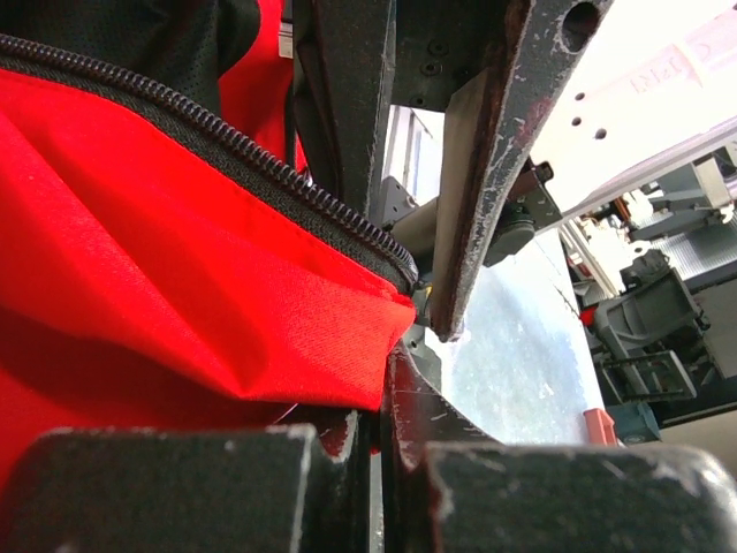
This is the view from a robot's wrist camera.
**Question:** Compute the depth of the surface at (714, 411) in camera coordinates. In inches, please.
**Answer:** 151.1

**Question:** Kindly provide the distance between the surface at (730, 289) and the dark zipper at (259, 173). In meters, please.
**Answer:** 4.976

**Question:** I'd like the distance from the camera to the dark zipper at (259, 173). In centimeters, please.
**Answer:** 10.2

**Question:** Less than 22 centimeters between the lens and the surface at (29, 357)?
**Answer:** yes

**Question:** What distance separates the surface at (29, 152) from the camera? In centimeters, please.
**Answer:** 9.5

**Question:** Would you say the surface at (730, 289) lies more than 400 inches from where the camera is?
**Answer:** no

